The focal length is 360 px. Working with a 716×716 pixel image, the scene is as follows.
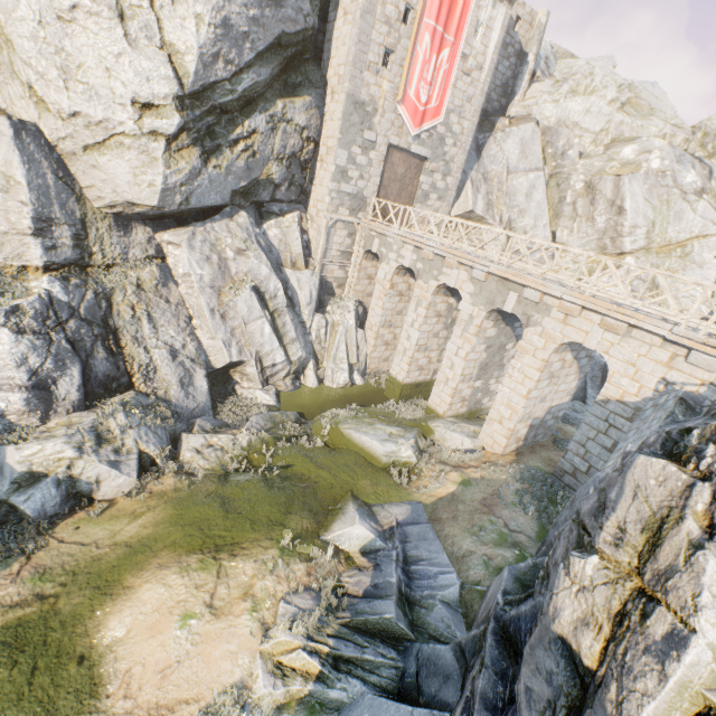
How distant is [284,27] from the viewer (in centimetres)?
1502

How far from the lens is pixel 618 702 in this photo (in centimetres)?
283

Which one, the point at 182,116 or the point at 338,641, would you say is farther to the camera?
the point at 182,116

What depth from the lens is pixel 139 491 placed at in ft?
36.2

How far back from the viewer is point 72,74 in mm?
12203

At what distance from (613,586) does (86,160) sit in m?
18.7

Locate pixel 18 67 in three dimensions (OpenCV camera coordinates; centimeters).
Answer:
(-1140, -974, 1202)

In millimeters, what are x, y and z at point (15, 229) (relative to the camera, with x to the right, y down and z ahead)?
(-11172, -4174, 11664)

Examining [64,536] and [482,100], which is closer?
[64,536]

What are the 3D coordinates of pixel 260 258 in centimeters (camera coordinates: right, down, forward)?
(-458, -463, 1675)

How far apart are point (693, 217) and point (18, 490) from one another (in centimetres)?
3558

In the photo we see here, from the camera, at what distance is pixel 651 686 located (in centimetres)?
260

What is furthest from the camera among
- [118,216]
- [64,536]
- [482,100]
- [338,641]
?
[482,100]

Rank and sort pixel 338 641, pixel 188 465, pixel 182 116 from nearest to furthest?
pixel 338 641 → pixel 188 465 → pixel 182 116

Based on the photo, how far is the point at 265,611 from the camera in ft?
25.8

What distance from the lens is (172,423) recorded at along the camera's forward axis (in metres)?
13.4

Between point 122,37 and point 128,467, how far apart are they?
14202mm

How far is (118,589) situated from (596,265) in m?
29.9

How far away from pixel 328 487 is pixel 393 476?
2.24 metres

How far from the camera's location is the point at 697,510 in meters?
3.05

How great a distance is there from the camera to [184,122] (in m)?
13.2

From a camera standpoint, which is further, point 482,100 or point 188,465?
point 482,100

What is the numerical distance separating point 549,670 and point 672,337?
9.22 m
